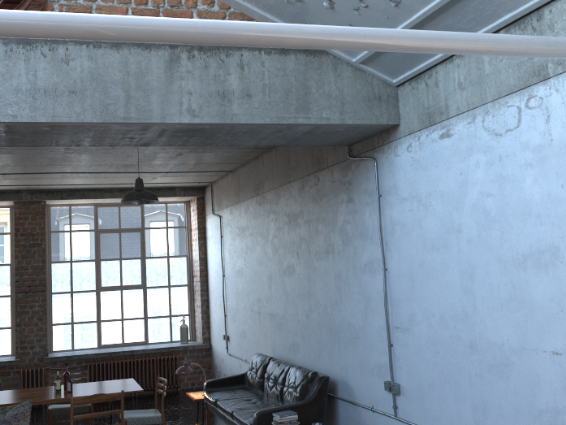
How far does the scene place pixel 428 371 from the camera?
6.19 metres

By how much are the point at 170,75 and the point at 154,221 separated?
9223mm

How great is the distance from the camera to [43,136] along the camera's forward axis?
6.04 metres

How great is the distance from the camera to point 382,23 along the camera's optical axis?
5.57 metres

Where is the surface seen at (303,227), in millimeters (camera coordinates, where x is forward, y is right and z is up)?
(8972, 250, -189)

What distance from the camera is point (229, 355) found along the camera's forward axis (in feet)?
41.8

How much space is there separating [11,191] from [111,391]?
20.1 feet

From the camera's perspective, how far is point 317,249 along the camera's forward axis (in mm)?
8527

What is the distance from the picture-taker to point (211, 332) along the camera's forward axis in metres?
14.1

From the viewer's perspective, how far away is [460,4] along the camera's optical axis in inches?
195

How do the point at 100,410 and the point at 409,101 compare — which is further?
the point at 100,410

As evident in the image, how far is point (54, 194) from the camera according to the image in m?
13.4

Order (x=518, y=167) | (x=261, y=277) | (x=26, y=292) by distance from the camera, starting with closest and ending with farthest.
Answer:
(x=518, y=167) → (x=261, y=277) → (x=26, y=292)

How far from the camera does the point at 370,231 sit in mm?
7149

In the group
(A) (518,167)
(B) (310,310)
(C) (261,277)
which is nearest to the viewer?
(A) (518,167)

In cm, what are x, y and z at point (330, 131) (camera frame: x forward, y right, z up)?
(661, 43, 75)

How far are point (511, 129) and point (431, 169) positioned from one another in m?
1.11

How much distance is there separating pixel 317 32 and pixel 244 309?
30.4ft

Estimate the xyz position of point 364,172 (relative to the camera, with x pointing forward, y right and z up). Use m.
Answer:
(7.24, 0.81, 0.40)

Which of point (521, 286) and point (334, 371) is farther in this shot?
point (334, 371)

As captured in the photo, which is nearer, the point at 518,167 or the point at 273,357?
the point at 518,167

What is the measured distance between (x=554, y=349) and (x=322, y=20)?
306 centimetres

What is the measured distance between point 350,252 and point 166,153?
3.67 metres
